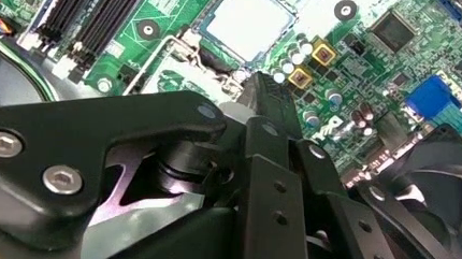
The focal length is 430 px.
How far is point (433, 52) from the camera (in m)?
0.238
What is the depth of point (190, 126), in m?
0.104
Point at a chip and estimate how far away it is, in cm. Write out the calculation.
Pixel: (391, 30)
Endpoints: (383, 42), (403, 21)
Span in the image = sqrt((403 - 383)^2 + (42 - 21)^2) = 29 px
Real span ≈ 1.5 cm
Depth = focal length * real span / span in the image = 430 * 1.5 / 29 = 22.2 cm
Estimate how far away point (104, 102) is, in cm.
9.6
